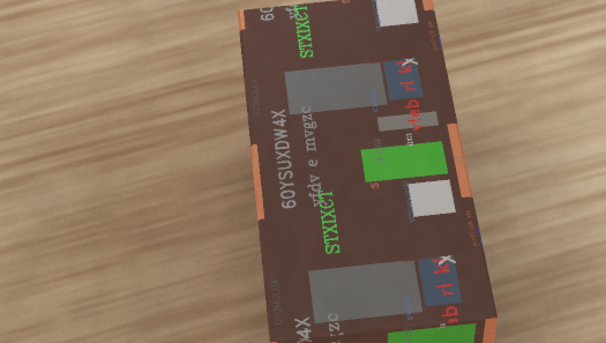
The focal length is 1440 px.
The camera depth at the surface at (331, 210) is 42 cm.
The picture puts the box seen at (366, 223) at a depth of 41 cm.
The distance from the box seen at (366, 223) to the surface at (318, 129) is 4 cm.
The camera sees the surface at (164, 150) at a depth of 53 cm.
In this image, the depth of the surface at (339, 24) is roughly 46 cm.
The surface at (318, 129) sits 43 cm from the camera.
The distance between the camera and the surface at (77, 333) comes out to 48 cm.
